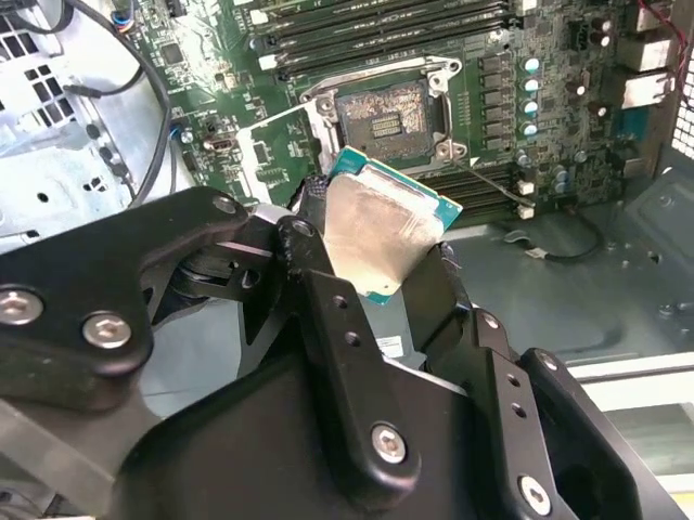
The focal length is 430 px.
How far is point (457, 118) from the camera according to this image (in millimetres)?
282

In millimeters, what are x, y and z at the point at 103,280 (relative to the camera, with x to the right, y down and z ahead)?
(-38, 3, 67)

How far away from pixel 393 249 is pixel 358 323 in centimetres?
6.8

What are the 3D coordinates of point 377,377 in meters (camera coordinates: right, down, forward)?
(0.006, 0.020, 0.073)

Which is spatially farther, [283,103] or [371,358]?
[283,103]

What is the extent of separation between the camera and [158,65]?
267mm

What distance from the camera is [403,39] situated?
25.5 cm

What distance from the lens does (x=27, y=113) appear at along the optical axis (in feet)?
0.827

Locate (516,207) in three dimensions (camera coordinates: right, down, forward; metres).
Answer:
(0.125, -0.037, 0.313)

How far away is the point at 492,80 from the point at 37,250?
26.6cm

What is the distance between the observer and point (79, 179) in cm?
22.4

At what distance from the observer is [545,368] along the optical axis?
0.107 metres

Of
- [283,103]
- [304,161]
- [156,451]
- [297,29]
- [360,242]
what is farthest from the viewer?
[304,161]

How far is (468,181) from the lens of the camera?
0.308 m

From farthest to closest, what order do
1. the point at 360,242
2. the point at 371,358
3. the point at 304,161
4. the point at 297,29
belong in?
the point at 304,161 → the point at 297,29 → the point at 360,242 → the point at 371,358

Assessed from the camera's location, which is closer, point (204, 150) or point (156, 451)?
point (156, 451)

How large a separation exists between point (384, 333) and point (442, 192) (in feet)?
0.382

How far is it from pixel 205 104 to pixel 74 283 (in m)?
0.246

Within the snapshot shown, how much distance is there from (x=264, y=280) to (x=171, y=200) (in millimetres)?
29

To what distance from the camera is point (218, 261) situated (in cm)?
10.2

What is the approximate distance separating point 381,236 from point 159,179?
24.3cm

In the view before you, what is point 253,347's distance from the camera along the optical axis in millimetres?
101

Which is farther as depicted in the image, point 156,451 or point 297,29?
point 297,29
